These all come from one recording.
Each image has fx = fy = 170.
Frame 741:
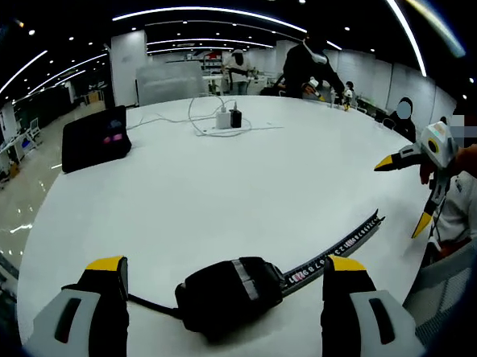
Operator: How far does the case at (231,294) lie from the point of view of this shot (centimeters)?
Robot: 8.6 centimetres
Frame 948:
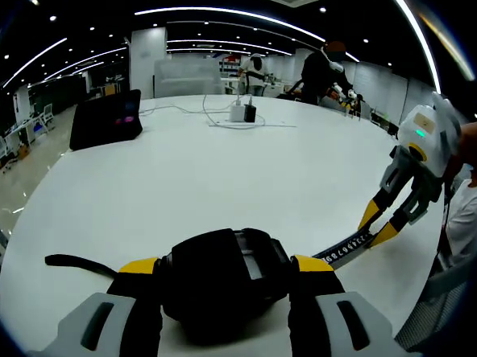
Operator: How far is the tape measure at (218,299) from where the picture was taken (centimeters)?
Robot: 6.8 centimetres
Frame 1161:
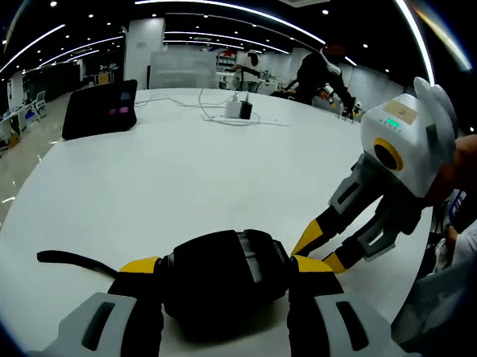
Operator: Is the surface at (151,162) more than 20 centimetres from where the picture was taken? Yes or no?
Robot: yes
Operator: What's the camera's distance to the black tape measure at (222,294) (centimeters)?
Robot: 7.0 centimetres
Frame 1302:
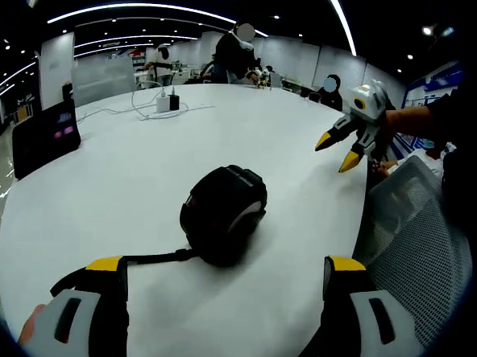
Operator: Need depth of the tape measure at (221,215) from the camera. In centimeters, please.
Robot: 12.5 centimetres
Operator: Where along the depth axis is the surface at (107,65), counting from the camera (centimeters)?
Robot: 62.7 centimetres
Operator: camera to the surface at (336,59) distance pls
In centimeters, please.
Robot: 331.0 centimetres
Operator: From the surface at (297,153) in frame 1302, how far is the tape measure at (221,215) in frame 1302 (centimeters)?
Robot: 33.3 centimetres
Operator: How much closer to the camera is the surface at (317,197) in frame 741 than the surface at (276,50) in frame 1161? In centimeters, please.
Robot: 467.7 centimetres
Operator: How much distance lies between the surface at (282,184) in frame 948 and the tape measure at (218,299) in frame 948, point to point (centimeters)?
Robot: 22.6 centimetres
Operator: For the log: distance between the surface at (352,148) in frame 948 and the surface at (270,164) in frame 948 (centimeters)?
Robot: 37.0 centimetres
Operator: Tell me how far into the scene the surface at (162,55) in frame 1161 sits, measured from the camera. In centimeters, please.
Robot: 77.1 centimetres
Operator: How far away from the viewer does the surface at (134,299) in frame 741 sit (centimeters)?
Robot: 12.2 centimetres
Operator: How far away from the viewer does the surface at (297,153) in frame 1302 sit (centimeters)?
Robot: 40.4 centimetres
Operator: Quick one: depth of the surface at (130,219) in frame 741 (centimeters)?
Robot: 21.8 centimetres
